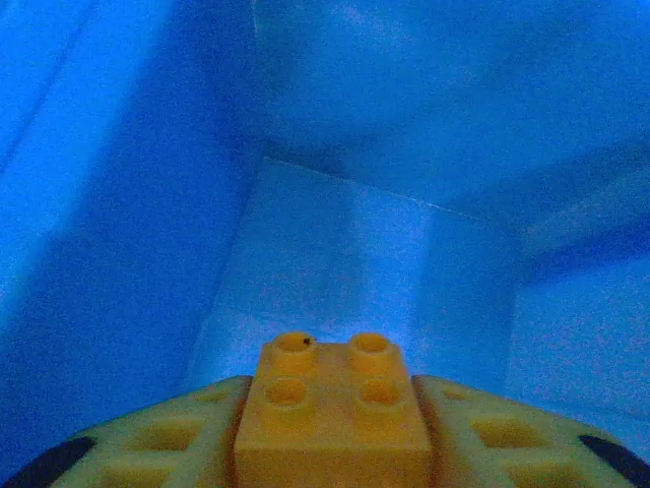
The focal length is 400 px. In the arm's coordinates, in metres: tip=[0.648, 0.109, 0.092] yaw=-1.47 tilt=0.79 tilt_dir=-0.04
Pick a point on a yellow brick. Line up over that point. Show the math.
Yellow brick: at (334, 412)
Spot straight below the gripper: (332, 395)
Gap right in the picture ≈ -0.003 m
Gap up in the picture ≈ -0.002 m
Picture right, in the arm's axes = (cos(yaw), sin(yaw)) = (cos(-1.47), sin(-1.47)) = (0.101, -0.995)
Picture up, in the arm's axes = (-sin(yaw), cos(yaw)) = (0.995, 0.101)
Move = gap right * picture right + gap up * picture up = -0.003 * (0.101, -0.995) + (-0.002) * (0.995, 0.101) = (-0.002, 0.003) m
Goal = tip + move = (0.648, 0.109) + (-0.002, 0.003) = (0.646, 0.112) m
Length of the move = sqrt((-0.002)^2 + 0.003^2) = 0.004 m
Lined up before the move (within 0.02 m)? 0.004 < 0.02, so yes
